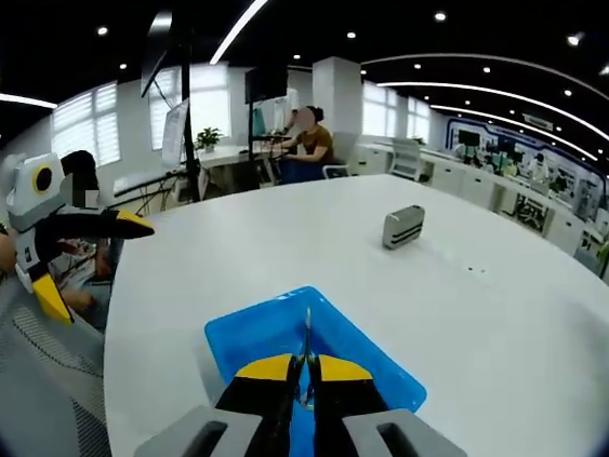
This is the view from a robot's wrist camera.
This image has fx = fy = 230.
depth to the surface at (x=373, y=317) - 26.4 cm.
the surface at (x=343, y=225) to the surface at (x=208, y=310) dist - 35.2 cm.
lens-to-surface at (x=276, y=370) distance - 8.0 cm.
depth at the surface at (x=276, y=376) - 7.5 cm.
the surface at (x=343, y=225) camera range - 52.2 cm.
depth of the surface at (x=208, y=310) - 26.9 cm.
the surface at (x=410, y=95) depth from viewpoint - 520.6 cm.
